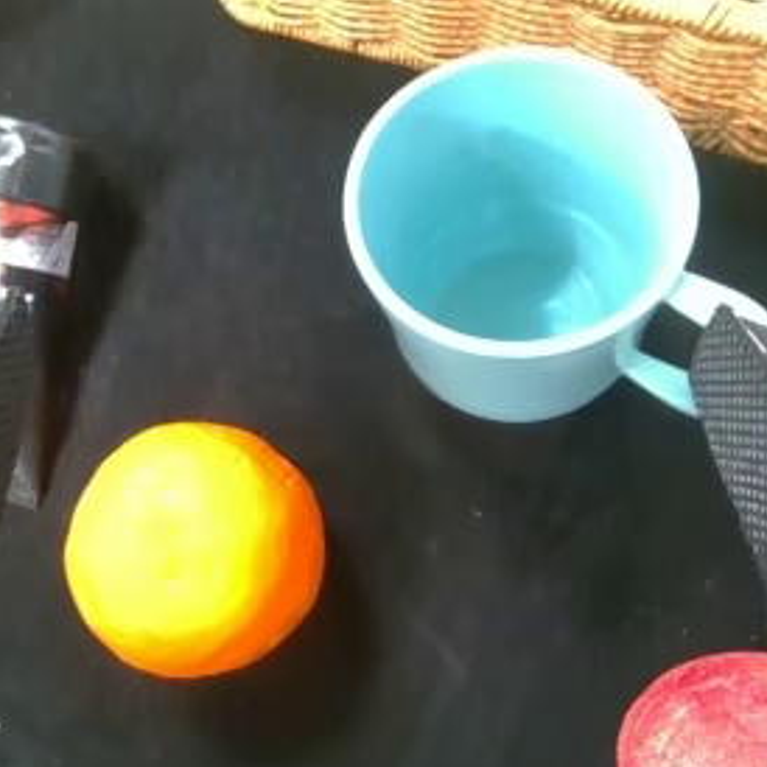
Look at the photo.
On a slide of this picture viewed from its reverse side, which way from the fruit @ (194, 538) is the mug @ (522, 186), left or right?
left
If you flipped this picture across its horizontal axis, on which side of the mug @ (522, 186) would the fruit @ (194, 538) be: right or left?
left
